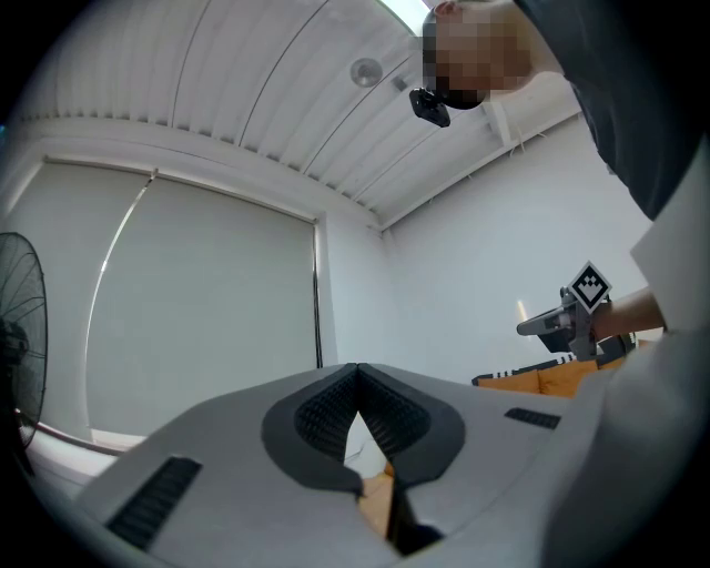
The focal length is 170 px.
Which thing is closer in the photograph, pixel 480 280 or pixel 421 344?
pixel 480 280

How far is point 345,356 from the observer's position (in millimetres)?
1256

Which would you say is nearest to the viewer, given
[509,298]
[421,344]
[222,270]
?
[222,270]

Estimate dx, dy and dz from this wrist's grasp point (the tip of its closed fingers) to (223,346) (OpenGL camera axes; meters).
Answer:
(-0.862, -0.364, -0.774)

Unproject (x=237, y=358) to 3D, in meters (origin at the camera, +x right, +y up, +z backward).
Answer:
(-0.775, -0.507, -0.919)

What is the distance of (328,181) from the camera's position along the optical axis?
1.704 meters

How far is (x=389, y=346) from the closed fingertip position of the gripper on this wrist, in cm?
169.0

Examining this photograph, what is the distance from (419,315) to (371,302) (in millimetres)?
618

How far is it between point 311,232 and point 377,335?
1297 mm

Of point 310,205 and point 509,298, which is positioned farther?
point 310,205

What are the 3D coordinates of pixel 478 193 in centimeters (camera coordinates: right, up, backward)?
(139.2, 100.5, -150.3)

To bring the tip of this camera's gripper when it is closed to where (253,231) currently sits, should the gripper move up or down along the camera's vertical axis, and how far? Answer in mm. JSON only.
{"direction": "up", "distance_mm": 506}

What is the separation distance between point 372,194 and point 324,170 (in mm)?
675

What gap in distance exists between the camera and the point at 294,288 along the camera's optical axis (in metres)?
1.409

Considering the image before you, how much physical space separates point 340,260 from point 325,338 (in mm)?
747

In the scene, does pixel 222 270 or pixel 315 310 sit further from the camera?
pixel 315 310

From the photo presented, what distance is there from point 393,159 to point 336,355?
6.481 feet

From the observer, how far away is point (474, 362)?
1.315 meters

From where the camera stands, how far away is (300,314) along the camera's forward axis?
136.3 centimetres

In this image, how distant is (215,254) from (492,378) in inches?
97.31

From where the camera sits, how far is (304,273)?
1540mm

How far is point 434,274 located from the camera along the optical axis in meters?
1.785

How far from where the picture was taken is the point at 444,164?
1.584 meters

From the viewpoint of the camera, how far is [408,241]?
2.095 meters

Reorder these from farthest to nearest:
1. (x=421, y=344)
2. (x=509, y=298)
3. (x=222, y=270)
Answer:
(x=421, y=344), (x=509, y=298), (x=222, y=270)

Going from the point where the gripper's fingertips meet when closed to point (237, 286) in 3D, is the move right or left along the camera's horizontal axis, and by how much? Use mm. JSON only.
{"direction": "left", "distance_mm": 870}

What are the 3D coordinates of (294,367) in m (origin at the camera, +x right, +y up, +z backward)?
(-0.466, -0.657, -1.166)
